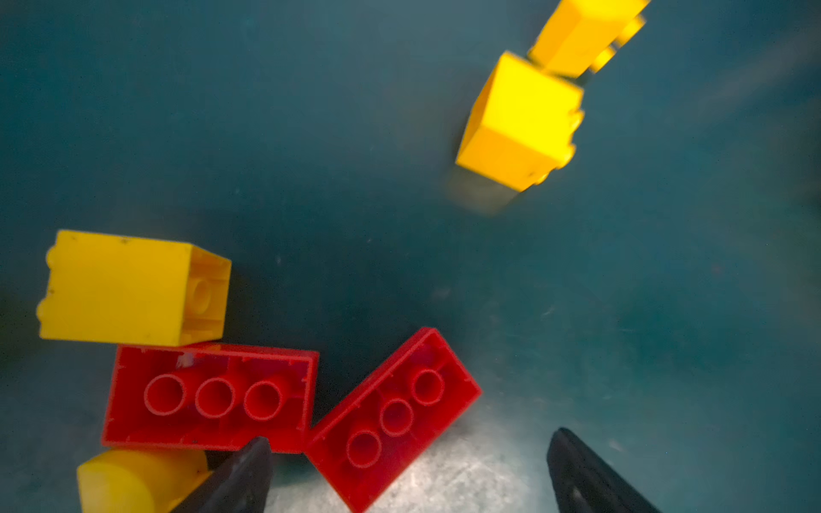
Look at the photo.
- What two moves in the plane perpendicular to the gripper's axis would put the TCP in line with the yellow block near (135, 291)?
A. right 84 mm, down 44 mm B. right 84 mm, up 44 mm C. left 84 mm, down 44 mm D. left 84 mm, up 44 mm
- D
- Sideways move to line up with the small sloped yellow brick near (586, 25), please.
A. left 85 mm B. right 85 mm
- B
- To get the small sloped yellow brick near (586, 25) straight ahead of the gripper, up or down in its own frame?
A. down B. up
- B
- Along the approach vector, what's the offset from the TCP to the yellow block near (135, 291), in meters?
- 0.020 m
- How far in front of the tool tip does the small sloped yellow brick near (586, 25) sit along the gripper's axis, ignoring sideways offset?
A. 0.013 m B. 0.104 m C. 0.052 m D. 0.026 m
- B
